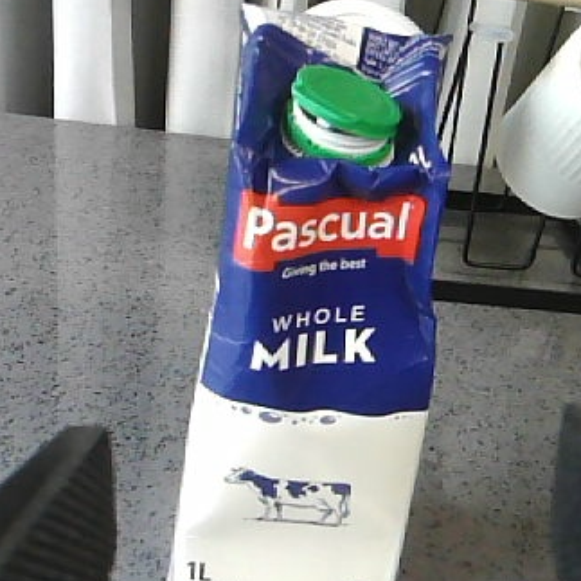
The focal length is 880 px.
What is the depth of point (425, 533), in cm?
35.9
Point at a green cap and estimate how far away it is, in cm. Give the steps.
Location: (333, 94)
Edge pixels: (296, 76), (396, 125)
Size in pixels = √((396 - 296)² + (125 - 76)²) = 111 px
Actual size ≈ 2.9 cm
Distance from the camera = focal length · actual size / size in pixels = 880 · 2.9 / 111 = 23.0 cm
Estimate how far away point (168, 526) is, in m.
0.345
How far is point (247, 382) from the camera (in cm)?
24.1
